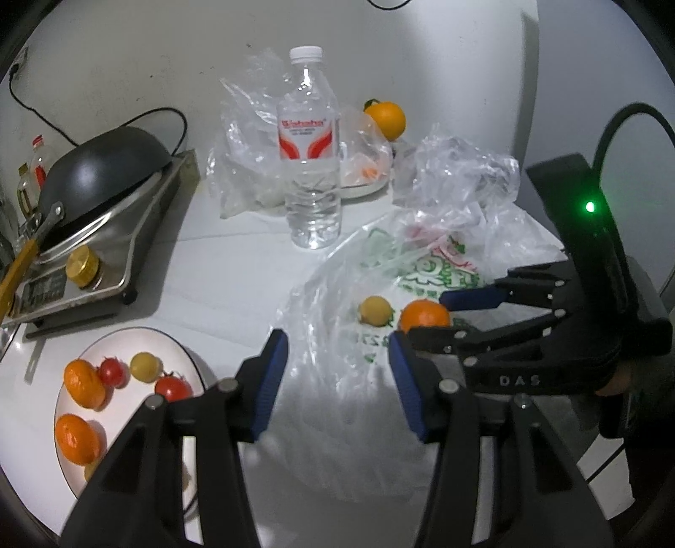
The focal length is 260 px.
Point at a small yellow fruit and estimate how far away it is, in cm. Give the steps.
Location: (376, 311)
Edges: (359, 306), (392, 315)
Span in the image = √((392 − 359)² + (315 − 306)²) = 34 px
True span ≈ 2.9 cm
Depth = focal length × true span / span in the image = 260 × 2.9 / 34 = 22.2 cm
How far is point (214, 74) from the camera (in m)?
0.383
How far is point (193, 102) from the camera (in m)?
0.409
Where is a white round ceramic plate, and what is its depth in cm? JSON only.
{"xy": [120, 345], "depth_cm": 16.6}
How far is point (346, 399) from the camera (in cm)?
16.5
